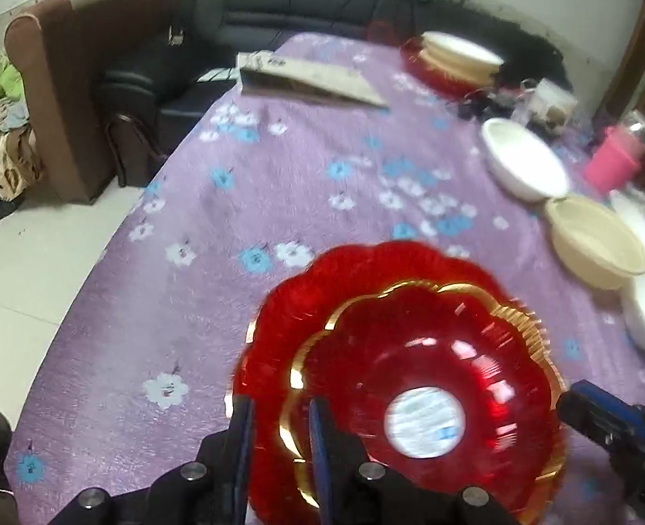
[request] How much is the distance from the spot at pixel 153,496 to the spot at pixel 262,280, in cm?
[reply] 17.7 cm
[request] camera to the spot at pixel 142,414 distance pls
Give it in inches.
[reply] 6.2 in
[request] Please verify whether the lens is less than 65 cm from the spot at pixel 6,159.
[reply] No
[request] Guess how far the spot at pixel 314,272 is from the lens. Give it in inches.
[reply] 7.3 in
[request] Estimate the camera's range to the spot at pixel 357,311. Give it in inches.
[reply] 7.4 in
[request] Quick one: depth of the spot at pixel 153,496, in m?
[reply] 0.056 m
